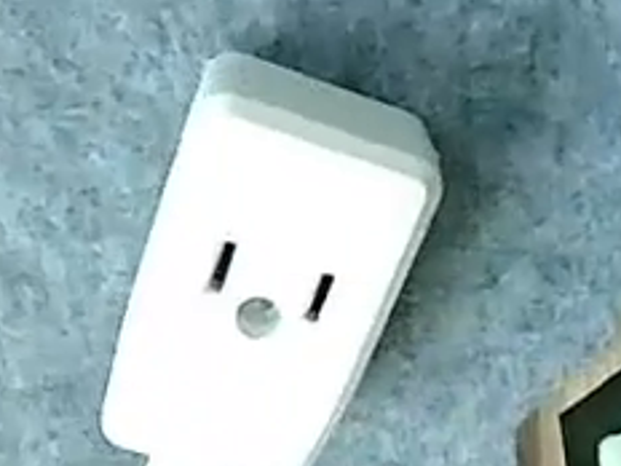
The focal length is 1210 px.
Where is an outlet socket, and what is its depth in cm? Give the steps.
Position in the image: (269, 290)
Edge pixels: (143, 257), (378, 340)
Span in the image = √((378 - 143)² + (340 - 257)²) = 249 px
Actual span ≈ 2.9 cm
Depth = focal length × actual span / span in the image = 1210 × 2.9 / 249 = 14.1 cm
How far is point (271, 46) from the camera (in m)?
0.15
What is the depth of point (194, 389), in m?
0.15
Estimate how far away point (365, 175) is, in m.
0.13
